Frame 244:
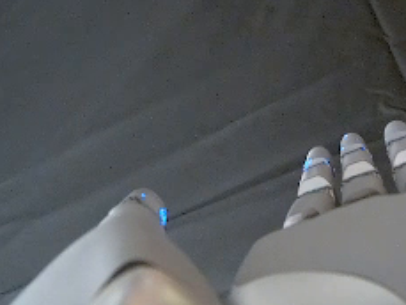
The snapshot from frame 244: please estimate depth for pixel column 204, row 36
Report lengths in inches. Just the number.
24.1
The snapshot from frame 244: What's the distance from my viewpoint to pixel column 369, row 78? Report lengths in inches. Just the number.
18.1
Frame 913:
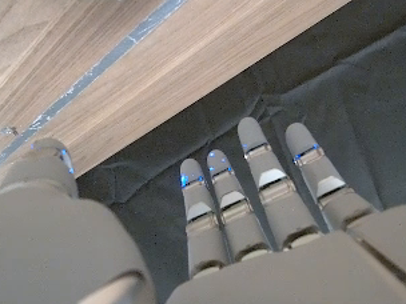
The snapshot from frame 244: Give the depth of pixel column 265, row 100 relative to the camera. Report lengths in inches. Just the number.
20.8
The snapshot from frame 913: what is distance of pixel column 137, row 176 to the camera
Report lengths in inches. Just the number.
25.3
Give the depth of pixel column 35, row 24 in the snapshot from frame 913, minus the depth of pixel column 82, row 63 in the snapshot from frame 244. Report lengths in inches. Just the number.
-20.0
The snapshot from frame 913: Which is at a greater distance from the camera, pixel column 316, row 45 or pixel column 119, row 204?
pixel column 119, row 204
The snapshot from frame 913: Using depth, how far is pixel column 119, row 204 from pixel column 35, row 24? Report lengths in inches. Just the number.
20.0
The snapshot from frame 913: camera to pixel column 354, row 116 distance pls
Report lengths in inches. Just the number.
16.6
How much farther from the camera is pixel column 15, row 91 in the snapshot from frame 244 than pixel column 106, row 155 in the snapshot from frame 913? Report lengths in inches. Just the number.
5.8
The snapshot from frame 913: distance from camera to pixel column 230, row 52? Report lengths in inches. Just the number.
16.5
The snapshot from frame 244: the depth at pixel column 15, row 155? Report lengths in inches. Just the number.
29.1
